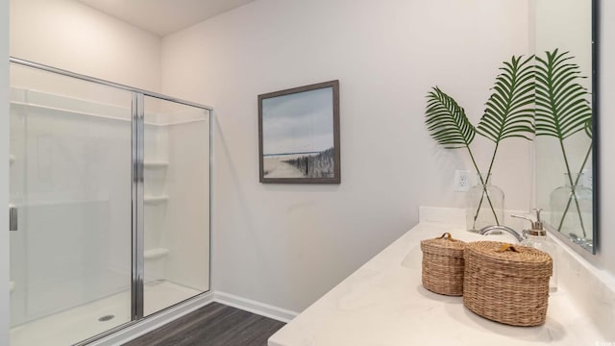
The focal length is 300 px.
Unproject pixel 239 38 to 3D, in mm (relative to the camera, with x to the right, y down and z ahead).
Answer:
(-566, -1120, 2496)

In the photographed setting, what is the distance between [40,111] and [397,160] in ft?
8.08

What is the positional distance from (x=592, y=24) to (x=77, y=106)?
2.89 metres

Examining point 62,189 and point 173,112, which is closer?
point 62,189

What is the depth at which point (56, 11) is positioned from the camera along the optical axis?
7.57 ft

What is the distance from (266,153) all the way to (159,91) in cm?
157

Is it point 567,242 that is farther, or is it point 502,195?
point 502,195

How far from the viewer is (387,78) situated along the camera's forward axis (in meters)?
1.86

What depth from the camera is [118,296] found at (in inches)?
90.5

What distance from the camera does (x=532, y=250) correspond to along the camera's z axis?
2.12ft

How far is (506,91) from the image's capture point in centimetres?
146

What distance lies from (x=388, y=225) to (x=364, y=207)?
7.4 inches

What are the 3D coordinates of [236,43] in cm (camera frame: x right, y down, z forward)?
(-59, -109, 251)

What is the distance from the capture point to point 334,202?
206cm

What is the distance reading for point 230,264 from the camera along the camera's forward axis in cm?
259

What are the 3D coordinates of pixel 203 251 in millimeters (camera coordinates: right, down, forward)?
(-933, 701, 2674)

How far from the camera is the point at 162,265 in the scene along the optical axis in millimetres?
2580

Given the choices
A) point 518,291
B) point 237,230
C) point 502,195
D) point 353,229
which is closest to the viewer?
point 518,291

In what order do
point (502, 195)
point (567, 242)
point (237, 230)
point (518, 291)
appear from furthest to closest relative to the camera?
point (237, 230), point (502, 195), point (567, 242), point (518, 291)

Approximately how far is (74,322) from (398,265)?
228cm

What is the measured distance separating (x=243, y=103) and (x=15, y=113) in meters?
1.48

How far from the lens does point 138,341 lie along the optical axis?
78.7 inches

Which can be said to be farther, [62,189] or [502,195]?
[62,189]
